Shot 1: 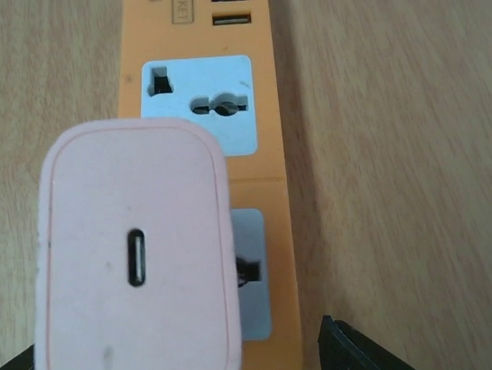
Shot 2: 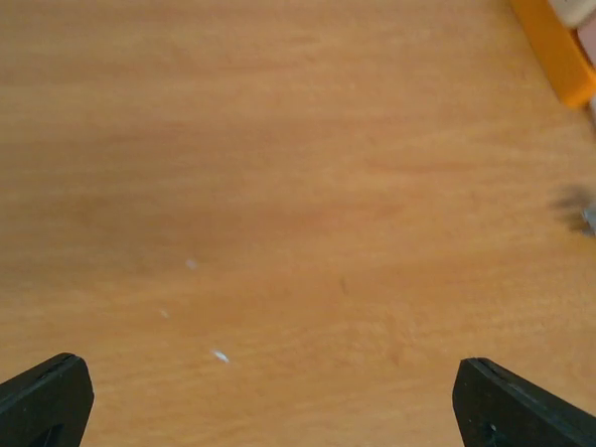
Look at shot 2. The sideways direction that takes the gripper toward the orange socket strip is right.
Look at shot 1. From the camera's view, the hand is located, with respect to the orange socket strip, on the right.
